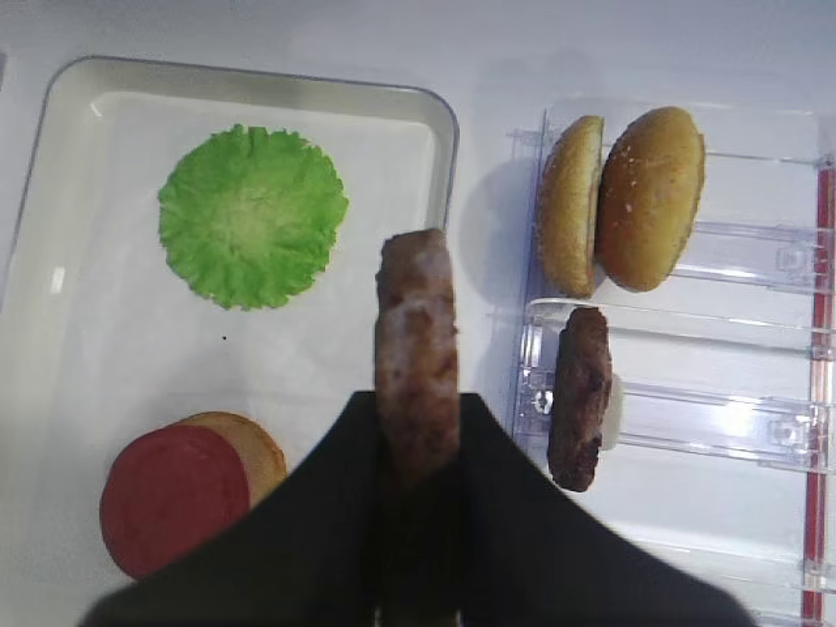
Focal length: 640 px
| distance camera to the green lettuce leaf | 0.398 m |
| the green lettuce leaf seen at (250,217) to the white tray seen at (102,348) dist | 0.119 m |
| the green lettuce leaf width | 0.116 m |
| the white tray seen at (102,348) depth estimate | 0.391 m |
